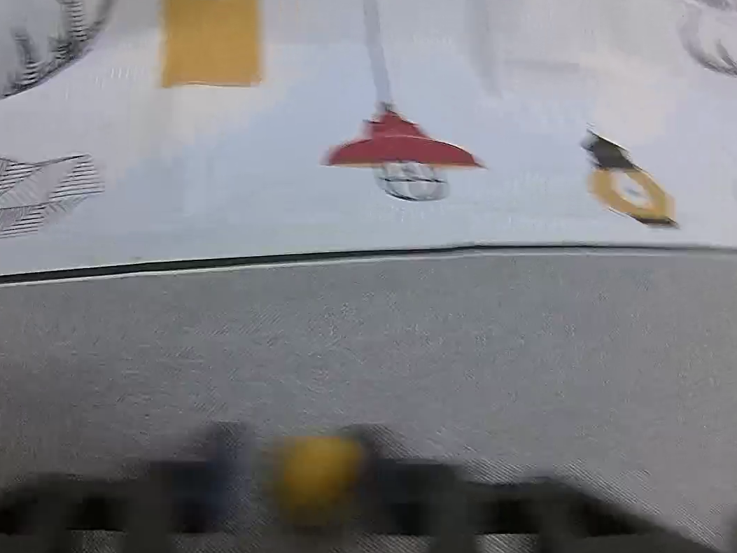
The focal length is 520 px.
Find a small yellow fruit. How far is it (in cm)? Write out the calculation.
Location: (319, 470)
Opposite edges: (277, 474), (355, 486)
Size in pixels = √((355 − 277)² + (486 − 474)²) = 79 px
True size ≈ 2.5 cm
Depth = focal length × true size ÷ size in pixels = 520 × 2.5 ÷ 79 = 16.5 cm
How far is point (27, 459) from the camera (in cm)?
15.7
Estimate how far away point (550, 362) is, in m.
0.188
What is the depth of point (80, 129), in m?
0.254
